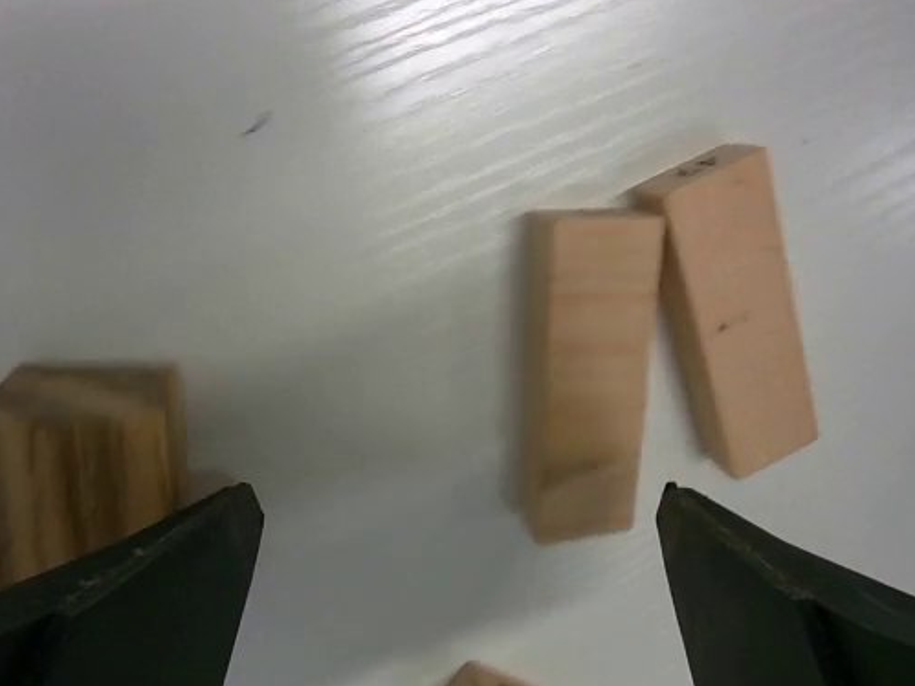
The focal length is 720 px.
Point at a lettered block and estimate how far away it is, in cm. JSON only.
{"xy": [727, 290], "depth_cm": 15.7}
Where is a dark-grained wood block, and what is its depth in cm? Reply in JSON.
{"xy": [74, 448], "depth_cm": 11.6}
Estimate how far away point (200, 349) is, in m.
0.144
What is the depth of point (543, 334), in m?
0.152
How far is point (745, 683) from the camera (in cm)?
10.0
